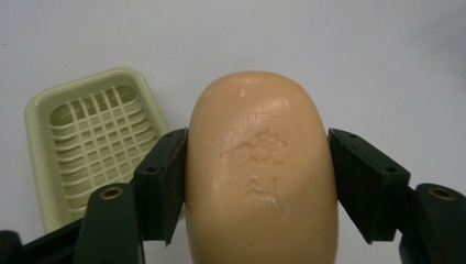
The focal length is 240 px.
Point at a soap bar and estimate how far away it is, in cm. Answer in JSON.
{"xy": [261, 190], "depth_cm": 7.6}
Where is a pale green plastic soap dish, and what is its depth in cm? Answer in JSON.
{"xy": [96, 123], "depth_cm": 18.4}
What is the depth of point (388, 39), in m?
0.287
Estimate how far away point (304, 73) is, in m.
0.248
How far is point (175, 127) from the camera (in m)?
0.206
